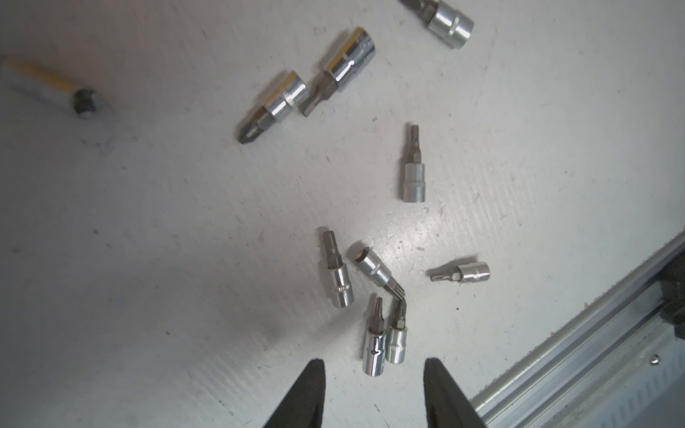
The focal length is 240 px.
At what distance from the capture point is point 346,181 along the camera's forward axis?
11.5cm

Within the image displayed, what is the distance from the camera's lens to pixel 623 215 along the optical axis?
173 mm

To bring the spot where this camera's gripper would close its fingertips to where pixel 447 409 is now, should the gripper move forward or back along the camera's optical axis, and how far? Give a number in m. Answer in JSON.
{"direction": "back", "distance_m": 0.029}

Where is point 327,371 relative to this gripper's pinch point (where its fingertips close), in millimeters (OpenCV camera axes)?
(-15, 25, 34)

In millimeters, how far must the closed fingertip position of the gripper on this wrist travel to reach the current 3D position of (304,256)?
47

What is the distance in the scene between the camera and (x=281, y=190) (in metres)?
0.108

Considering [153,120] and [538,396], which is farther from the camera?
[538,396]

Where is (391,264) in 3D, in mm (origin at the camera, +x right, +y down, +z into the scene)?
(20, 21, 129)

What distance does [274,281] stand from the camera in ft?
0.376

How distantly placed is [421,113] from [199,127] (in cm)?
10.0

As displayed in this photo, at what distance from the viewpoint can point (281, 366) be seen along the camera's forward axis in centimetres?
12.2

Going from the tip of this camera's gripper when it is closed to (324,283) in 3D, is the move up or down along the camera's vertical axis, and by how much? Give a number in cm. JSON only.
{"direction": "up", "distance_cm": 2.2}

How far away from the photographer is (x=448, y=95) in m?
0.122

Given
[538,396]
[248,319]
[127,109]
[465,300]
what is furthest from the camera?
[538,396]

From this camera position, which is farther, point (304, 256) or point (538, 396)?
point (538, 396)

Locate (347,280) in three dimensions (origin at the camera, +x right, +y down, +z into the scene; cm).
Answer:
(-0.3, 2.7, 11.8)

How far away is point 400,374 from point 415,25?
17.4cm

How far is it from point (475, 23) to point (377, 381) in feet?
0.612

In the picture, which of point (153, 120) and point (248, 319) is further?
point (248, 319)

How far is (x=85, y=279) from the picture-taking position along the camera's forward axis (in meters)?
0.095

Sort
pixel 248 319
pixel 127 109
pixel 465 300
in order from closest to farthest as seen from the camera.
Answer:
1. pixel 127 109
2. pixel 248 319
3. pixel 465 300

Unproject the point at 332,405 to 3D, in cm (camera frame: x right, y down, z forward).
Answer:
(-1.2, 9.6, 13.4)

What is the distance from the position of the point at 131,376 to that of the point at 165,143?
9.7cm

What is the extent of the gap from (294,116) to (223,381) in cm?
12.3

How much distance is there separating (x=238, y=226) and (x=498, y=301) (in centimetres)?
15.8

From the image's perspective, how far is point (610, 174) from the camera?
0.532 feet

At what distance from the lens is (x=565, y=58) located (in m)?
0.137
